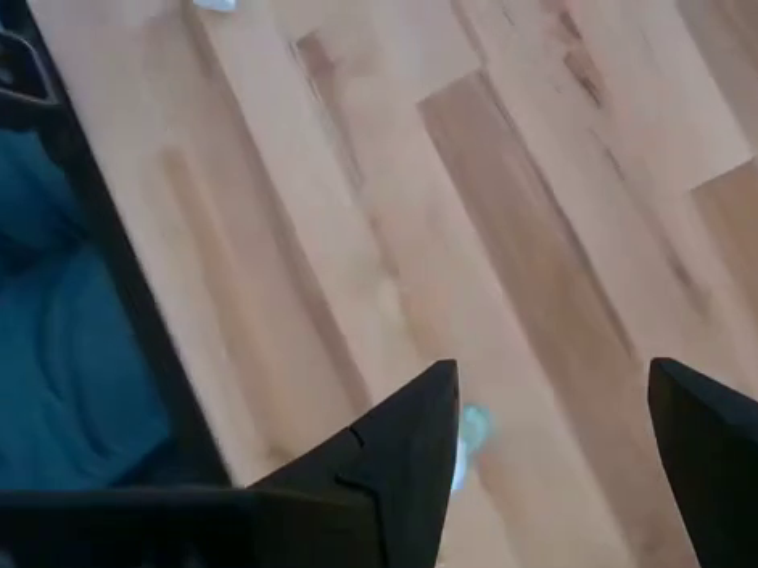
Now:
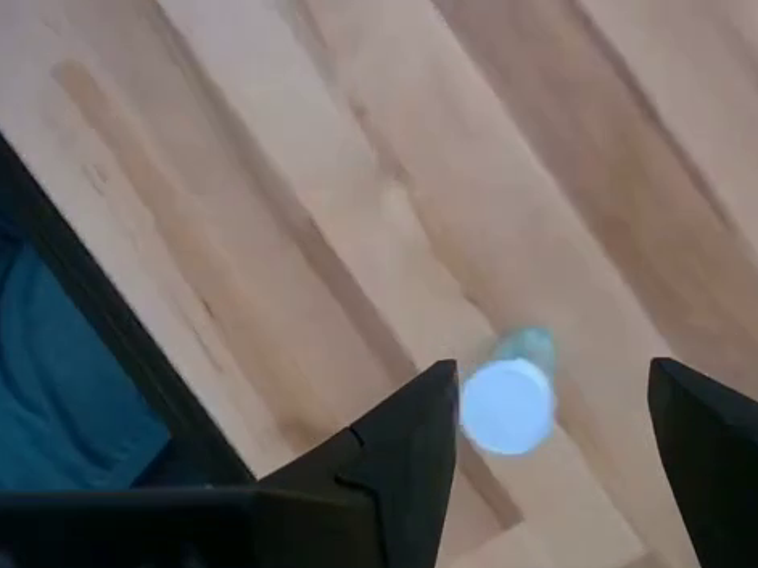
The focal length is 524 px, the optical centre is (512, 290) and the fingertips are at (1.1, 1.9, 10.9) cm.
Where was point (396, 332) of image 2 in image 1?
[371, 392]
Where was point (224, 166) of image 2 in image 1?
[266, 244]
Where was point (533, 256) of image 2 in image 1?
[482, 351]
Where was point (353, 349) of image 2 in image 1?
[334, 399]
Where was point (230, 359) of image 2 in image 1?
[237, 388]
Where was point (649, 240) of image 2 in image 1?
[569, 353]
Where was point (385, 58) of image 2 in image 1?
[398, 187]
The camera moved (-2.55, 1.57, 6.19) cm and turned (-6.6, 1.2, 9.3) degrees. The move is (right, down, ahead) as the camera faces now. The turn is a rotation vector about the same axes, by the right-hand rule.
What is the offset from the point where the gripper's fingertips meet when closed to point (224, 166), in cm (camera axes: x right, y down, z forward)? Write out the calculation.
Match in image 1: (266, 244)
Lens distortion: small
Corrected for the turn = (266, 244) rotated by (6.6, -1.2, -9.3) degrees = (240, 224)
Parallax in y = 224 - 166 = 58 px
Pixels from centre = 224 - 290 = -66 px
Depth = (focal length × move down - pixels from centre × move ahead) / parallax = (524 × 1.57 - (-66) × 6.19) / 58 = (822.68 - (-408.54)) / 58 = 1231.22 / 58 = 21.2 cm
Right of the camera ≈ -11.8 cm
Down from the camera ≈ -5.1 cm
Offset = (right, down, depth) - fingertips = (-11.8, -5.1, 21.2) - (1.1, 1.9, 10.9) = (-12.9, -7.0, 10.3) cm
Between the fingers? no
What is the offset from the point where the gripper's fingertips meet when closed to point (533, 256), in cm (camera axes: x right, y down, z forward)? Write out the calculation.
Match in image 1: (482, 351)
Lens distortion: small
Corrected for the turn = (482, 351) rotated by (6.6, -1.2, -9.3) degrees = (477, 296)
Parallax in x = 477 - 533 = -56 px
Pixels from centre = 477 - 512 = -35 px
Depth = (focal length × move right - pixels from centre × move ahead) / parallax = (524 × (-2.55) - (-35) × 6.19) / (-56) = (-1336.2 - (-216.65)) / (-56) = -1119.55 / (-56) = 20.0 cm
Right of the camera = (x - centre x) × depth / focal length = (533 - 512) × 20.0 / 524 = 0.8 cm
Down from the camera = (y - centre y) × depth / focal length = (256 - 290) × 20.0 / 524 = -1.3 cm
Offset = (right, down, depth) - fingertips = (0.8, -1.3, 20.0) - (1.1, 1.9, 10.9) = (-0.3, -3.2, 9.1) cm
Between the fingers? no
